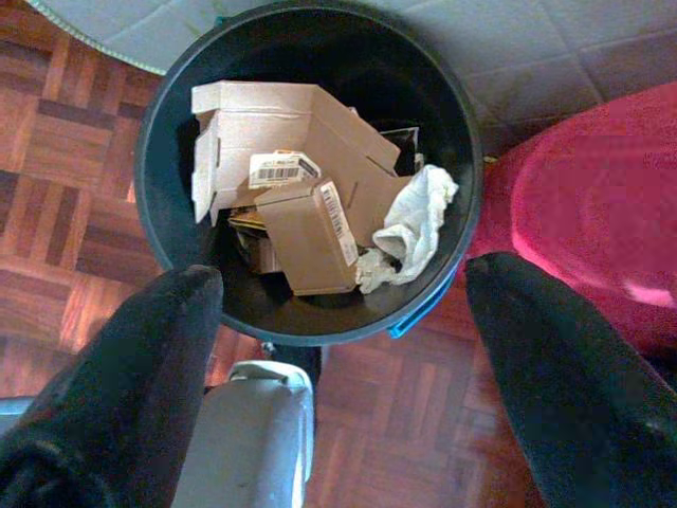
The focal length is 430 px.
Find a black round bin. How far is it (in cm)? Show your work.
Location: (358, 53)
Endpoints: (135, 174), (480, 174)
Size in pixels = 480 - 135 = 345 px
Actual size ≈ 27.7 cm
Depth = focal length · actual size / size in pixels = 430 · 27.7 / 345 = 34.5 cm
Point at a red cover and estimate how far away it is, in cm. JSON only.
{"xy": [582, 198], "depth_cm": 26.1}
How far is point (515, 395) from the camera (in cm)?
8.2
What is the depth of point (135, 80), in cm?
64.1
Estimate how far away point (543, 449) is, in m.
0.073
